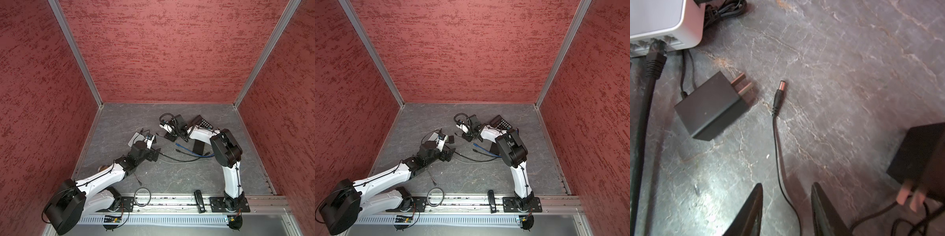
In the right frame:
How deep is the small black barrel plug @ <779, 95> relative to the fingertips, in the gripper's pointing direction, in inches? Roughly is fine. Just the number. 3
